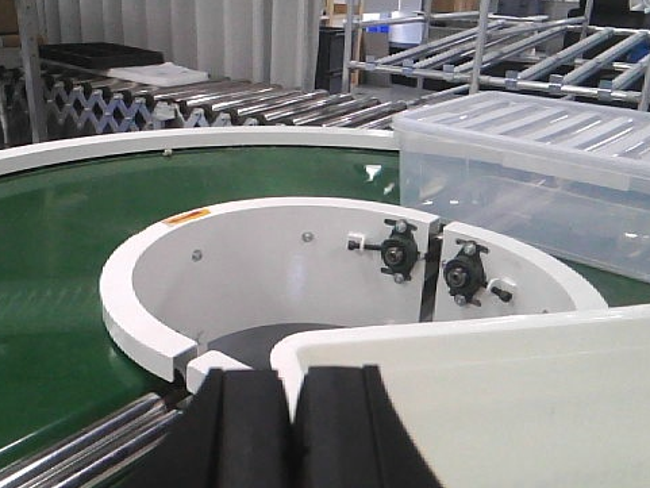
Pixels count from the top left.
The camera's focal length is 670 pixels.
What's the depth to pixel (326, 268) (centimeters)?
116.1cm.

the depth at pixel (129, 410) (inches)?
25.9in.

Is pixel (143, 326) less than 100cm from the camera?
Yes.

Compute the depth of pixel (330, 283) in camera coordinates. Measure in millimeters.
1168mm.

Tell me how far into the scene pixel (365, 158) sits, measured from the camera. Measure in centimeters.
155.2cm.

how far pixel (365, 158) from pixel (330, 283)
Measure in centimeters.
47.5cm.

